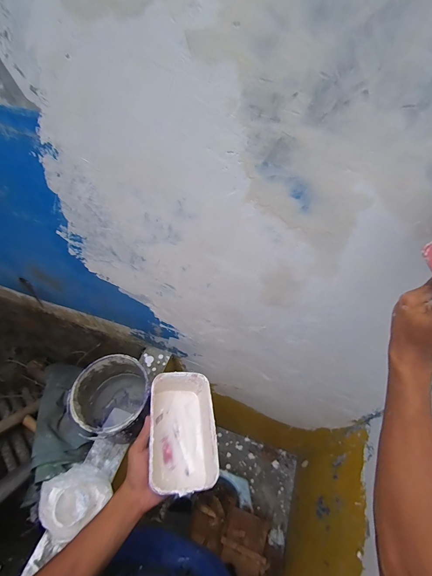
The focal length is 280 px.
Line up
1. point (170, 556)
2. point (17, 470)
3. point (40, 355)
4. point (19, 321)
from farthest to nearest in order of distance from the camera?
point (40, 355) → point (19, 321) → point (17, 470) → point (170, 556)

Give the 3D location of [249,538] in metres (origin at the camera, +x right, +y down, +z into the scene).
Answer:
(0.147, 1.093, 1.205)

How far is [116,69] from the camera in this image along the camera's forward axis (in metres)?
0.33

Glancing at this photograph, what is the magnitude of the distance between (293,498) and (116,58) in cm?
167.2

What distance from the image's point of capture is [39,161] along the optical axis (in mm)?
485

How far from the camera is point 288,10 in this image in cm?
24.2

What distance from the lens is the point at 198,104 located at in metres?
0.33

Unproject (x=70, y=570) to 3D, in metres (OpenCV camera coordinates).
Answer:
(-0.199, 0.385, 0.377)

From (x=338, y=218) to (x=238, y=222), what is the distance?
14.3 cm

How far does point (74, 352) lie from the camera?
129.1cm

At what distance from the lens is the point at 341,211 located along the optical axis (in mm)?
365

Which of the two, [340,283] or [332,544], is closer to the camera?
[340,283]

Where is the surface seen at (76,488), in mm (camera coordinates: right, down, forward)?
(-328, 472, 649)

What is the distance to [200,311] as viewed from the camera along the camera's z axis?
0.68 meters

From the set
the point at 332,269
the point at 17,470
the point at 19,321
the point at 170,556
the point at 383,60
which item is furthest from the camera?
the point at 19,321

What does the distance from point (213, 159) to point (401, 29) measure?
0.22m

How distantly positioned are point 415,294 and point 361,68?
23.8 cm

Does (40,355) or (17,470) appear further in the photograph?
(40,355)

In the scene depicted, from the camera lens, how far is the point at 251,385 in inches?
36.65

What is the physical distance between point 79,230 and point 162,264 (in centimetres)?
19.8

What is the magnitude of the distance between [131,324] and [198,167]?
602mm

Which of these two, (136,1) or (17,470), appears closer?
(136,1)

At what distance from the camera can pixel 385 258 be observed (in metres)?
0.39
